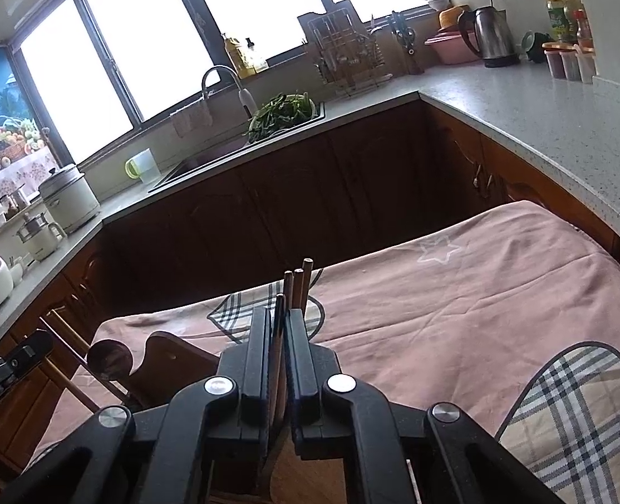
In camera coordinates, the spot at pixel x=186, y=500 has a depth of 4.6 centimetres.
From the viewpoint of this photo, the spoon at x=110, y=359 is 20.6 centimetres away.
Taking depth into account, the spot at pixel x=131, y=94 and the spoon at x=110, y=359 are 207.4 centimetres apart.
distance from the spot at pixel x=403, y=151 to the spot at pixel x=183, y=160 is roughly 111.5 centimetres
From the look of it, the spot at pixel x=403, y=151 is 114.3 centimetres from the camera.
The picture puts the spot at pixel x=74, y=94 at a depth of 169.4 centimetres.
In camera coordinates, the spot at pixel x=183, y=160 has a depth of 164.6 centimetres.
